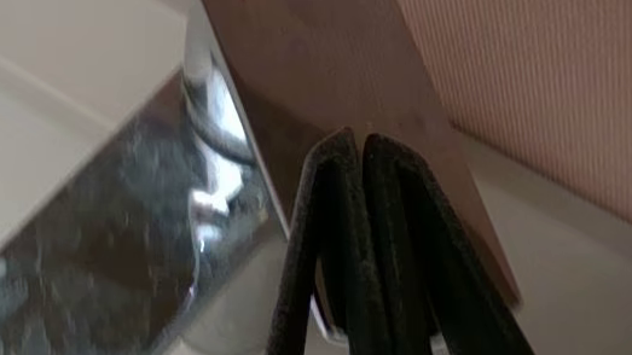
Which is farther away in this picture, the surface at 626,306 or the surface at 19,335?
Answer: The surface at 626,306 is deeper.
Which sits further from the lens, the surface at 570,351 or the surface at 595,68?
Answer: It would be the surface at 570,351.
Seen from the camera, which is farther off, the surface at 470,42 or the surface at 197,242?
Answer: The surface at 470,42 is farther.
